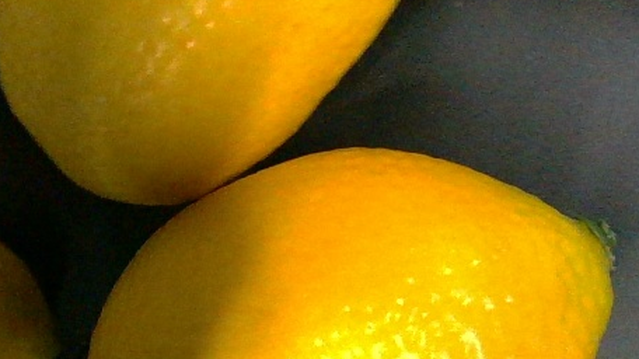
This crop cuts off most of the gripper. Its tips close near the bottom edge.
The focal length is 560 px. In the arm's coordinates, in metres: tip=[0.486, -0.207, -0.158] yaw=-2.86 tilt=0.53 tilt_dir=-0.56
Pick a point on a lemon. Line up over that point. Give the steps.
Lemon: pixel (377, 310)
Where the gripper would land: (307, 357)
Gap right in the picture ≈ 0.017 m
Gap up in the picture ≈ 0.019 m
Picture right, in the arm's axes = (cos(yaw), sin(yaw)) = (cos(-2.86), sin(-2.86)) = (-0.961, -0.278)
Picture up, in the arm's axes = (-sin(yaw), cos(yaw)) = (0.278, -0.961)
Move = gap right * picture right + gap up * picture up = 0.017 * (-0.961, -0.278) + 0.019 * (0.278, -0.961) = (-0.011, -0.023) m
New position = tip + move = (0.486, -0.207) + (-0.011, -0.023) = (0.475, -0.230) m
Distance to move = sqrt((-0.011)^2 + (-0.023)^2) = 0.025 m
Lined up to begin with (within 0.02 m)? 0.025 >= 0.02, so no
